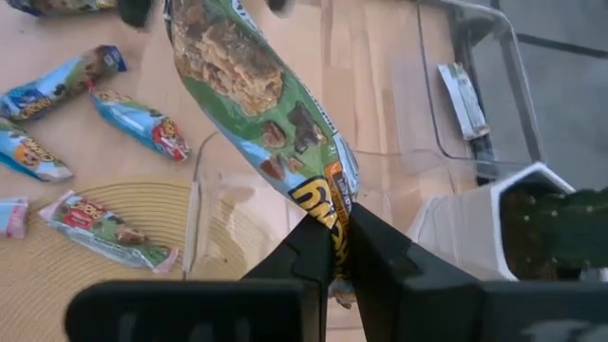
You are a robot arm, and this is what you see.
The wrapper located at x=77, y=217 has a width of 3.9 centimeters.
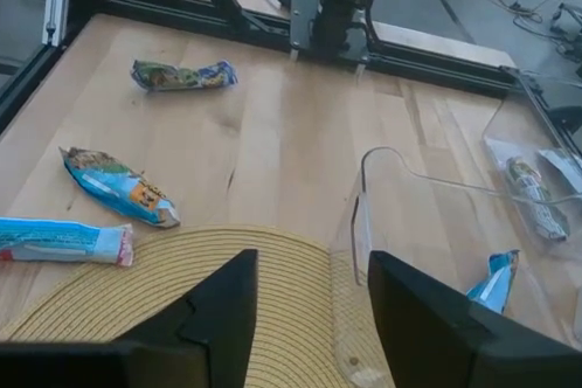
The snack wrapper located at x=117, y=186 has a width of 3.9 centimeters.
